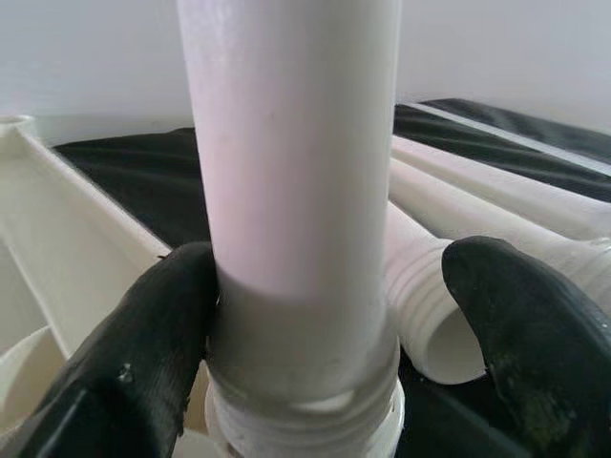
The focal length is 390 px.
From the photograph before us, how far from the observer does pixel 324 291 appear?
0.239ft

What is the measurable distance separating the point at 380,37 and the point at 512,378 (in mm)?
60

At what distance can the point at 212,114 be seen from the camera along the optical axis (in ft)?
0.219

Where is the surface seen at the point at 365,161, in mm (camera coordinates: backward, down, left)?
(-66, -10, -10)

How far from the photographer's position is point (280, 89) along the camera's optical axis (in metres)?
0.060

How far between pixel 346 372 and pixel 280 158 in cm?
4.6

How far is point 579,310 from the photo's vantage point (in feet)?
0.209

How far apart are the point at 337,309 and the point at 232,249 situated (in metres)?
0.023

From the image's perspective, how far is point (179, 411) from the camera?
0.216ft

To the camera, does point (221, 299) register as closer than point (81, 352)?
No

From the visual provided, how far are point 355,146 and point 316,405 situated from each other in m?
0.053

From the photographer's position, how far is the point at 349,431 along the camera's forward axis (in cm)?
8.2

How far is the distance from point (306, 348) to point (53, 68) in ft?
1.660

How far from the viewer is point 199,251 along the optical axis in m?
0.086

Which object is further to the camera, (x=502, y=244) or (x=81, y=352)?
(x=502, y=244)

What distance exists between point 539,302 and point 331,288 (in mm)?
37

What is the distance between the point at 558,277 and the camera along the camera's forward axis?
2.84 inches

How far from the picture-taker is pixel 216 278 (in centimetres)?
8.5

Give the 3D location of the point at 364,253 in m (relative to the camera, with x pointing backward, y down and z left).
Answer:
(-0.073, 0.006, -0.011)

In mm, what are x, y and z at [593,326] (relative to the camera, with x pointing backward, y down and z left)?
(-61, 16, -45)
